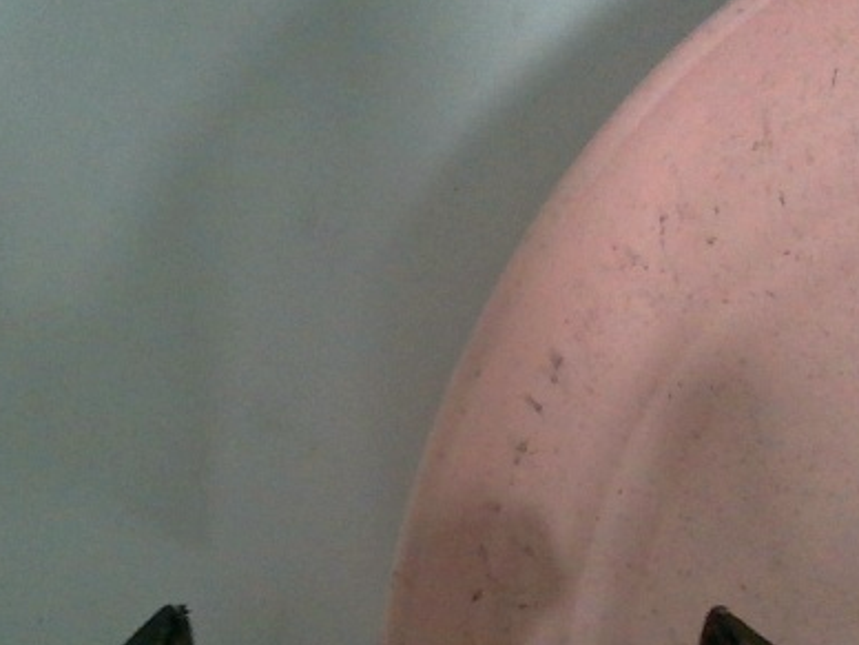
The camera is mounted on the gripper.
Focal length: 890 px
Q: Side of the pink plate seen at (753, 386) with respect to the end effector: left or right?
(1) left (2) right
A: 2
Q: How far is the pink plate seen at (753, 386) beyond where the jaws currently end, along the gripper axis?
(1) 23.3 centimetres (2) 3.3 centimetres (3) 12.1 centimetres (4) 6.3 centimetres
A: 2
